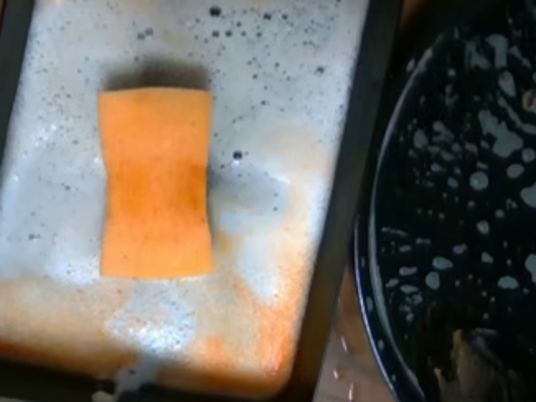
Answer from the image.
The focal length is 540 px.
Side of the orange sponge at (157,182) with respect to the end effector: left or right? left
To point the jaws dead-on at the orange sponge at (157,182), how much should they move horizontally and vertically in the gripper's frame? left by 0.8 in, down by 2.5 in
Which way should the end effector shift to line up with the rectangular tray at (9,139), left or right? left
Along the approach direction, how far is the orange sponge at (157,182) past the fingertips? 6.3 in
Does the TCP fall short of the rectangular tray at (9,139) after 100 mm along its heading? yes
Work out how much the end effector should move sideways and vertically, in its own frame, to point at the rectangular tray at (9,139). left by 3.9 in, down by 2.0 in
